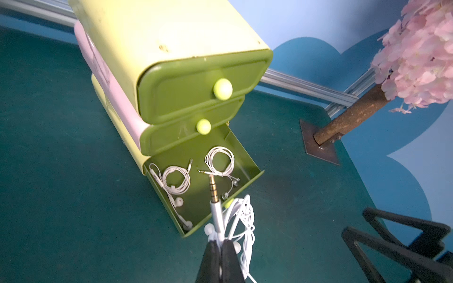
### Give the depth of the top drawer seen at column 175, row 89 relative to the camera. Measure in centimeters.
15.3

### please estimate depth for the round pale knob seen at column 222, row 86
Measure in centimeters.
18.3

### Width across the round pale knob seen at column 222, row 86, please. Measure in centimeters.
2.2

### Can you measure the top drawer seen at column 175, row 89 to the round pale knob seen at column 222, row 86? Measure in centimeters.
5.6

